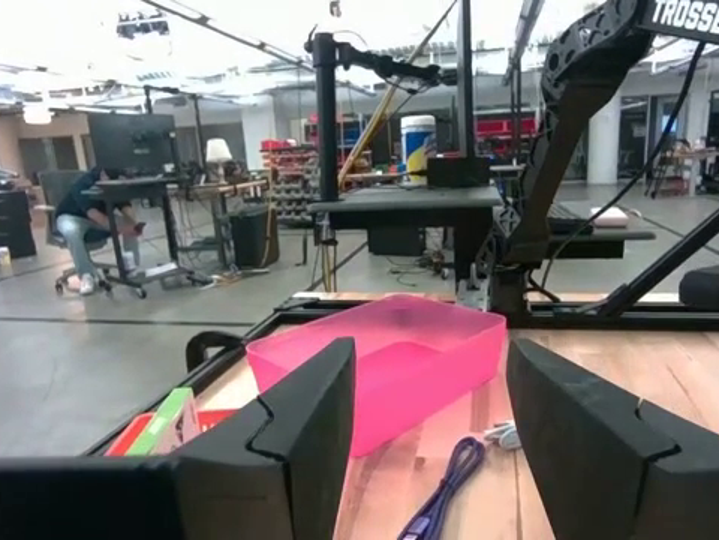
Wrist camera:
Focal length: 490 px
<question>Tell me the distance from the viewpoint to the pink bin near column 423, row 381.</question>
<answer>About 49.2 centimetres.</answer>
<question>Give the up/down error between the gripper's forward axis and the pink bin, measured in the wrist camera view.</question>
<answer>21.6 centimetres down.</answer>
